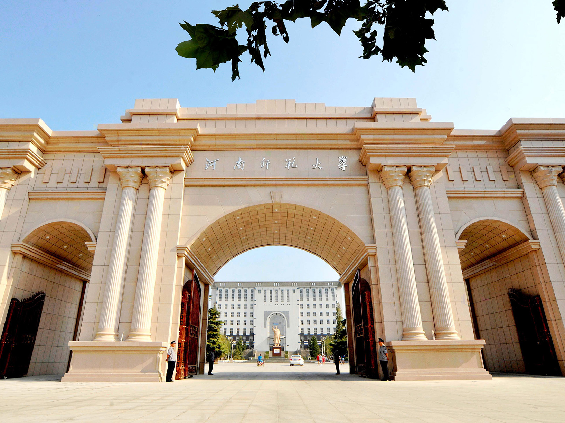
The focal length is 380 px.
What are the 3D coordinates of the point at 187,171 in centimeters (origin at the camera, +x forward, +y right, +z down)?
(1371, -344, -144)

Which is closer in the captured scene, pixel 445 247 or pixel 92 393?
pixel 92 393

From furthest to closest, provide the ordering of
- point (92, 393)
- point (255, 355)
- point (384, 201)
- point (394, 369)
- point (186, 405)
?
1. point (255, 355)
2. point (384, 201)
3. point (394, 369)
4. point (92, 393)
5. point (186, 405)

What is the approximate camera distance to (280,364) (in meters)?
44.7

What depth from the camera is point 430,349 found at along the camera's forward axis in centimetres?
1089

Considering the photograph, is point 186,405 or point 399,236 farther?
point 399,236

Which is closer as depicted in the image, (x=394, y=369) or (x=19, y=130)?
(x=394, y=369)

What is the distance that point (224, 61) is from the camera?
216cm

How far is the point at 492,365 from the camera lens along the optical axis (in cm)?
1550

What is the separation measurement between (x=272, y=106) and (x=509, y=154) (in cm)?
905

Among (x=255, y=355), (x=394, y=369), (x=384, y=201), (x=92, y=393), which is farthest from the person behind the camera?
(x=255, y=355)

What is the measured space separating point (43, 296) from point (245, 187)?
871cm

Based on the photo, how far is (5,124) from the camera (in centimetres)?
1294

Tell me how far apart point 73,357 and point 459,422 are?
10287mm

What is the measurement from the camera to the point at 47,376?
529 inches

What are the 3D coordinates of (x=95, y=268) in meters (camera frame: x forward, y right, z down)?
(11.90, -5.89, 1.78)

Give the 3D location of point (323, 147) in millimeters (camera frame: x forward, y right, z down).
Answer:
(14090, 1495, -2374)

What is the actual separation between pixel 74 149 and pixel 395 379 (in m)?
13.3

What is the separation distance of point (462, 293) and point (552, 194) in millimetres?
5022

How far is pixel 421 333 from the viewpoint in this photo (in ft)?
36.3

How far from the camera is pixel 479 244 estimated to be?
15169 mm

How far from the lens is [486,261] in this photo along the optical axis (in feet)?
51.8

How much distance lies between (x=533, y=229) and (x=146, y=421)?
1356 centimetres
